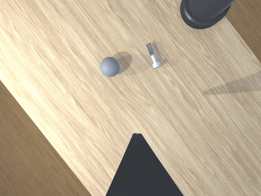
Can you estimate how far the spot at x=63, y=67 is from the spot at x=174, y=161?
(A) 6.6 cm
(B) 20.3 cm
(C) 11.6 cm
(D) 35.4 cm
(D) 35.4 cm
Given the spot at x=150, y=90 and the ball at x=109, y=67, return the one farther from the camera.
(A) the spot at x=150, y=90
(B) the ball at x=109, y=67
(A) the spot at x=150, y=90
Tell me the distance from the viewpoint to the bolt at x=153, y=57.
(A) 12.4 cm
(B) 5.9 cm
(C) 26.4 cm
(C) 26.4 cm
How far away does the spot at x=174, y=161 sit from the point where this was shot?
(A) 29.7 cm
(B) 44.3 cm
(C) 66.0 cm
(A) 29.7 cm
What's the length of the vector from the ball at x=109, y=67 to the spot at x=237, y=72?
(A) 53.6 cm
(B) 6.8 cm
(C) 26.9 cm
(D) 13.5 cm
(C) 26.9 cm
